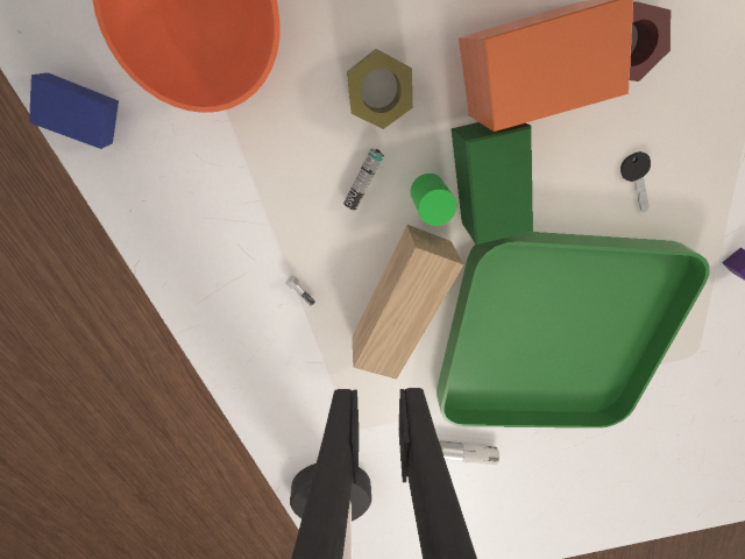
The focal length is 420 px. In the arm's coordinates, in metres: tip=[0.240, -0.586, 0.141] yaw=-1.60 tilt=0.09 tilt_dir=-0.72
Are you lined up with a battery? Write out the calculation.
Battery: pixel (363, 178)
Going straight down, the gripper lands at: (356, 201)
Gap right in the picture ≈ 0.006 m
Gap up in the picture ≈ 0.016 m
Picture right, in the arm's axes = (cos(yaw), sin(yaw)) = (cos(-1.60), sin(-1.60)) = (-0.029, -1.000)
Picture up, in the arm's axes = (-sin(yaw), cos(yaw)) = (1.000, -0.029)
Move = gap right * picture right + gap up * picture up = 0.006 * (-0.029, -1.000) + 0.016 * (1.000, -0.029) = (0.016, -0.006) m
Target = tip + move = (0.240, -0.586) + (0.016, -0.006) = (0.256, -0.592) m
Length of the move = sqrt(0.016^2 + (-0.006)^2) = 0.017 m
Lined up (within 0.02 m)? 0.017 < 0.02, so yes
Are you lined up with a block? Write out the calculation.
Block: pixel (404, 302)
Going straight down, the gripper lands at: (356, 201)
Gap right in the picture ≈ 0.033 m
Gap up in the picture ≈ -0.067 m
Picture right, in the arm's axes = (cos(yaw), sin(yaw)) = (cos(-1.60), sin(-1.60)) = (-0.029, -1.000)
Picture up, in the arm's axes = (-sin(yaw), cos(yaw)) = (1.000, -0.029)
Move = gap right * picture right + gap up * picture up = 0.033 * (-0.029, -1.000) + (-0.067) * (1.000, -0.029) = (-0.068, -0.031) m
Target = tip + move = (0.240, -0.586) + (-0.068, -0.031) = (0.172, -0.617) m
Length of the move = sqrt((-0.068)^2 + (-0.031)^2) = 0.075 m
Lined up (within 0.02 m)? 0.075 >= 0.02, so no
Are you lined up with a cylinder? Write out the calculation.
Cylinder: pixel (433, 199)
Going straight down, the gripper lands at: (356, 201)
Gap right in the picture ≈ 0.050 m
Gap up in the picture ≈ 0.009 m
Picture right, in the arm's axes = (cos(yaw), sin(yaw)) = (cos(-1.60), sin(-1.60)) = (-0.029, -1.000)
Picture up, in the arm's axes = (-sin(yaw), cos(yaw)) = (1.000, -0.029)
Move = gap right * picture right + gap up * picture up = 0.050 * (-0.029, -1.000) + 0.009 * (1.000, -0.029) = (0.008, -0.050) m
Target = tip + move = (0.240, -0.586) + (0.008, -0.050) = (0.248, -0.636) m
Length of the move = sqrt(0.008^2 + (-0.050)^2) = 0.051 m
Lined up (within 0.02 m)? 0.051 >= 0.02, so no
